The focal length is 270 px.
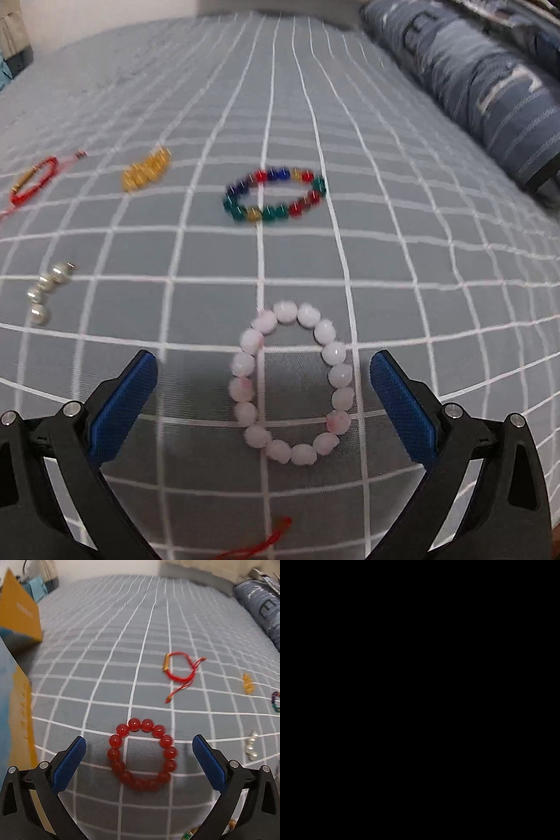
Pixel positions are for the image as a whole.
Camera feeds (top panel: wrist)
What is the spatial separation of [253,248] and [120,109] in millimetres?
304

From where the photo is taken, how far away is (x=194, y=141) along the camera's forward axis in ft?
0.689

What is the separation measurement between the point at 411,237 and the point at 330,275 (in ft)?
0.250

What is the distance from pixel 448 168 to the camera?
0.239 m

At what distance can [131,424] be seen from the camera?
75mm

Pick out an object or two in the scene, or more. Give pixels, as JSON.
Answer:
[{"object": "rolled blue patterned quilt", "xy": [497, 95]}]

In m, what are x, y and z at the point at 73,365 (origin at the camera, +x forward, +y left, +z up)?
(0.105, 0.110, -0.046)

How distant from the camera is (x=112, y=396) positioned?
0.226 feet

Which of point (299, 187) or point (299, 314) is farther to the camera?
point (299, 187)

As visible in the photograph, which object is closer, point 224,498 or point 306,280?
point 224,498

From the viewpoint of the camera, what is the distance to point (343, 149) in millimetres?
226

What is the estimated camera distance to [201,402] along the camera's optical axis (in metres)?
0.111

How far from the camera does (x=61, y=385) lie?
0.098 metres

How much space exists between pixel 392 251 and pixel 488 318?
0.093 meters

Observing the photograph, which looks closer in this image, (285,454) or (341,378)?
(285,454)

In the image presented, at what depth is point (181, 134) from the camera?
8.53 inches

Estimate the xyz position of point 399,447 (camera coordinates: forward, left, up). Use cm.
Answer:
(10.9, -6.4, -8.8)

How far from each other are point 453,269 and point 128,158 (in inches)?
11.13
